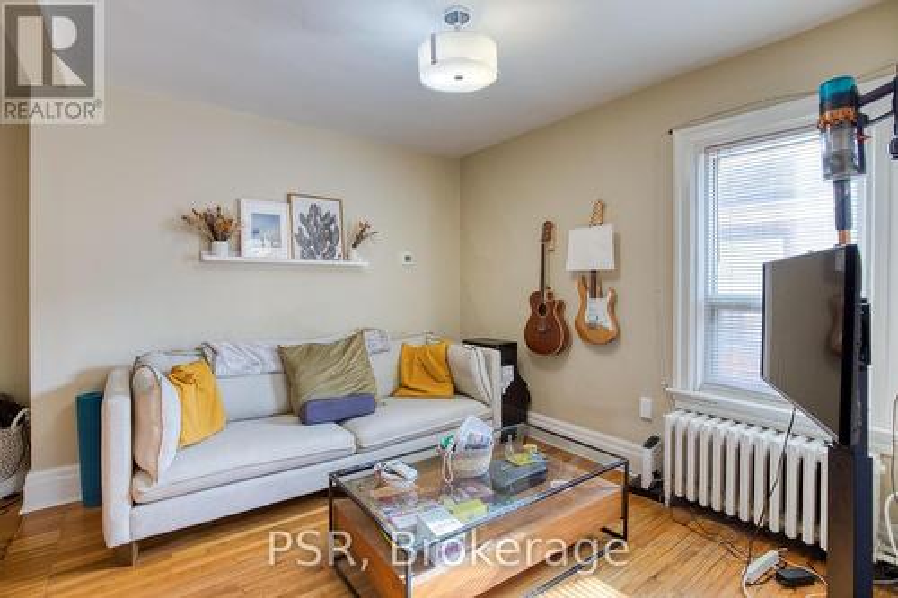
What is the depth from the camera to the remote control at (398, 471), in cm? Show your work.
Edges: (383, 463), (417, 477)
Actual size across the line of sight ≈ 15.8 cm
Size in the image = √((417 - 383)² + (477 - 463)²) = 37 px
Focal length ≈ 450 px
Depth = focal length · actual size / size in the image = 450 · 15.8 / 37 = 192.2 cm
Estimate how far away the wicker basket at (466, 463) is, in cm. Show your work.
Edges: (441, 466), (490, 462)
Actual size across the line of sight ≈ 21.3 cm
Size in the image = √((490 - 441)² + (466 - 462)²) = 49 px
Depth = focal length · actual size / size in the image = 450 · 21.3 / 49 = 195.6 cm
